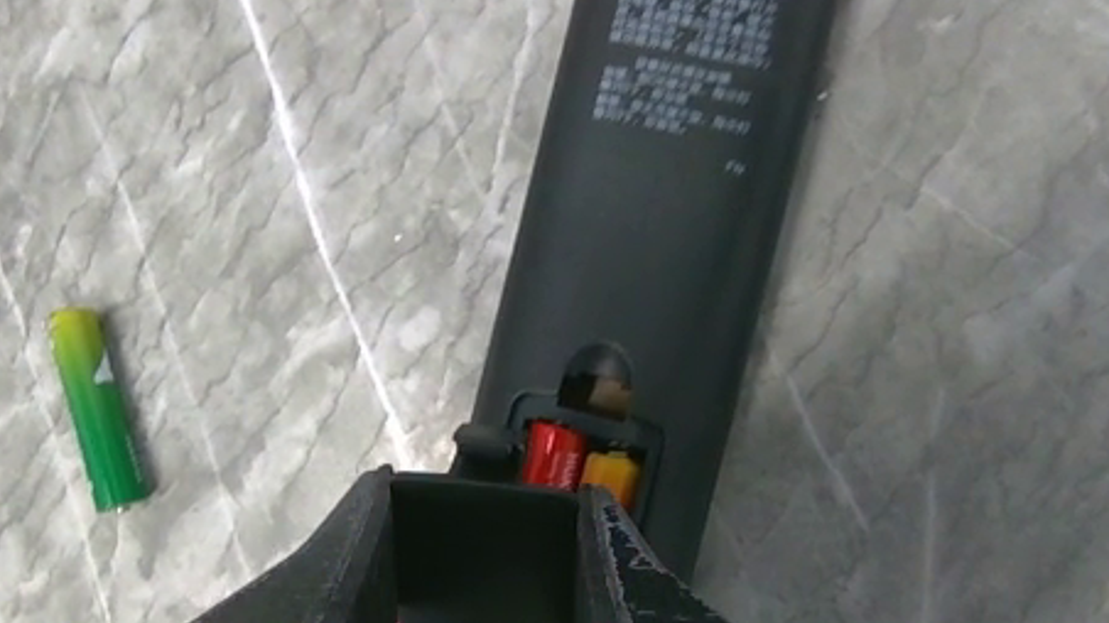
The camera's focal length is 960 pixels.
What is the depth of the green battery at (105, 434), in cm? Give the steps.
Actual size ≈ 4.3 cm
Edges: (71, 309), (125, 505)
Apparent size = sqrt((125 - 71)^2 + (505 - 309)^2) = 203 px
Distance from the camera = focal length * actual size / apparent size = 960 * 4.3 / 203 = 20.3 cm
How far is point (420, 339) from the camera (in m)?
0.19
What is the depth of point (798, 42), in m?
0.17
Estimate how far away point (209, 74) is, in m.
0.20
